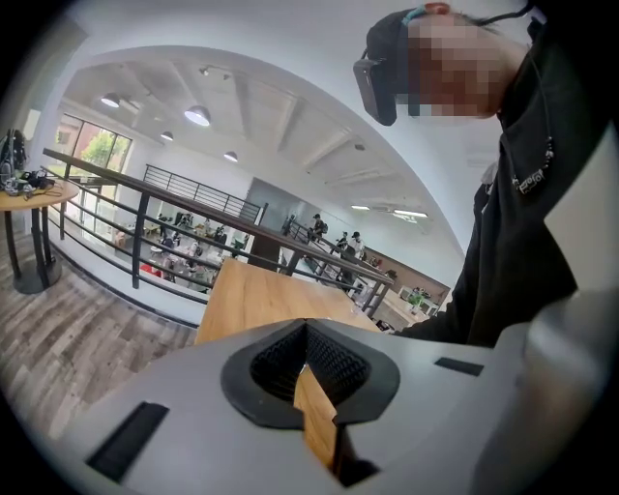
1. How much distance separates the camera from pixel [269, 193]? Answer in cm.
It's 543.4 cm away.
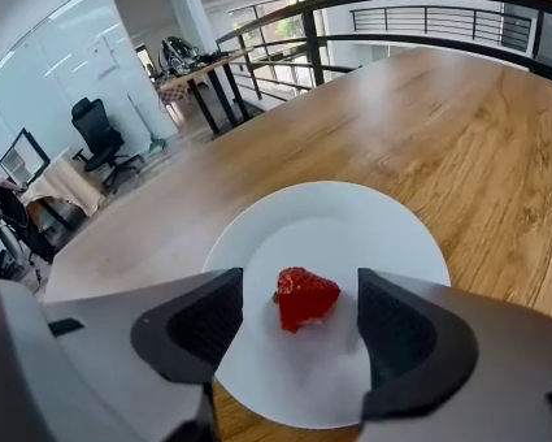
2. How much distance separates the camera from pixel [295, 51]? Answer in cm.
It's 434.4 cm away.
